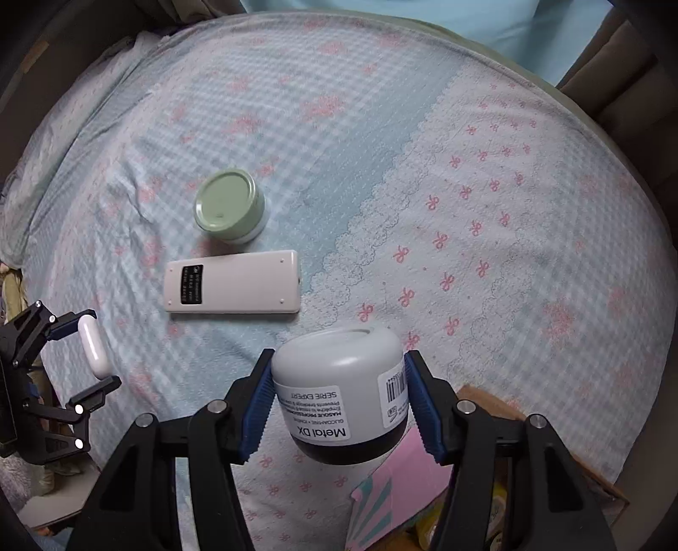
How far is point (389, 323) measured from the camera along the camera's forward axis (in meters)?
0.224

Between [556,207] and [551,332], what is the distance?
144 mm

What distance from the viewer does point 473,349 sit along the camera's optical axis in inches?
8.18

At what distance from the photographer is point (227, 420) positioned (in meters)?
0.071

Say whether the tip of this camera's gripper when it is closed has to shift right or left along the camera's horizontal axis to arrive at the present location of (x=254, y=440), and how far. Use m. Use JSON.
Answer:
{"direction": "left", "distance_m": 0.029}

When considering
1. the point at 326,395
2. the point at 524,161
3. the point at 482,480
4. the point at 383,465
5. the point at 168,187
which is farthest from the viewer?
the point at 168,187

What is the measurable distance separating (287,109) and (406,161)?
16.6 cm

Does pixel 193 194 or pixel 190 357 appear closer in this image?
pixel 190 357

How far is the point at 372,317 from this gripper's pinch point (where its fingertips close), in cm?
10.2

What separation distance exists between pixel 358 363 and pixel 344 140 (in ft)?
0.818

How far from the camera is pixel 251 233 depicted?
242 mm

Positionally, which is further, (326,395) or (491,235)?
(491,235)

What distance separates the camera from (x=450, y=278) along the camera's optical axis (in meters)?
0.219

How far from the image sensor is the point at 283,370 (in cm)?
9.0

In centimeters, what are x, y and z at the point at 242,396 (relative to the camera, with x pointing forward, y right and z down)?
(8.2, -3.4, 3.7)

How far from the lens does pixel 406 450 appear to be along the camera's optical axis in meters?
0.187

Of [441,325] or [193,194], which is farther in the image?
[193,194]

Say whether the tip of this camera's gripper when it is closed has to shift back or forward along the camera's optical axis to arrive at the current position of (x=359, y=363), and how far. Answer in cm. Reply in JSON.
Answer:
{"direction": "back", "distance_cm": 4.5}

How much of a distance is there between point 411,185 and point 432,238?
5.8 cm

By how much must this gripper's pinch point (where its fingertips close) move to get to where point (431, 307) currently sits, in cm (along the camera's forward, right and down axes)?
(8.9, 7.9, -2.1)

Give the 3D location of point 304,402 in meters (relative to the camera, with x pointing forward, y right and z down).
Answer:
(0.083, -0.012, 0.039)

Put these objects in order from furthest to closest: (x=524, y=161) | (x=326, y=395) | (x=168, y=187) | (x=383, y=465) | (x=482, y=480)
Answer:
(x=168, y=187) > (x=524, y=161) > (x=383, y=465) > (x=326, y=395) > (x=482, y=480)

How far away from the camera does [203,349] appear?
0.241 meters

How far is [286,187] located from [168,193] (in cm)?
17.2

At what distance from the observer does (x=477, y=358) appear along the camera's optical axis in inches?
8.11

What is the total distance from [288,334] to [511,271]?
8.71 inches

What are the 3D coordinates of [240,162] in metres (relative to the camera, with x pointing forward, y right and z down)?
(0.263, -0.116, -0.148)
